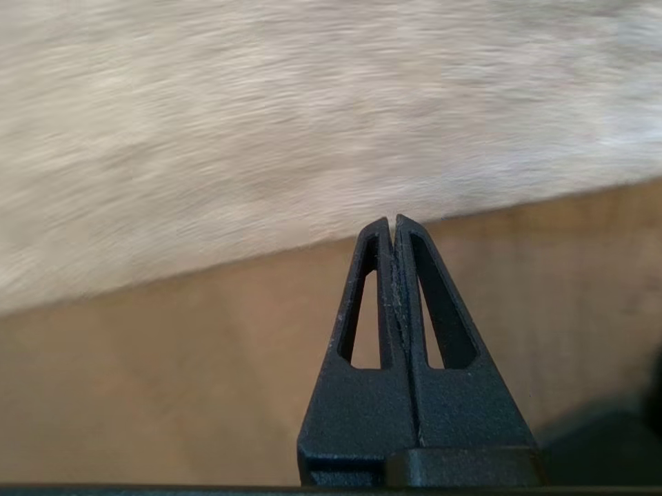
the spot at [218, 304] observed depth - 17 in
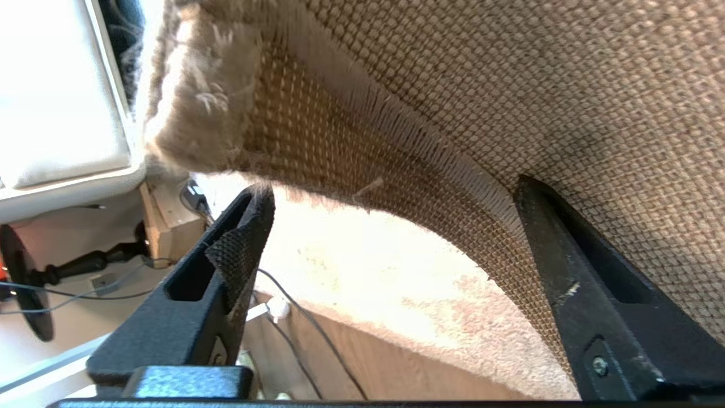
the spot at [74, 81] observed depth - 37 in
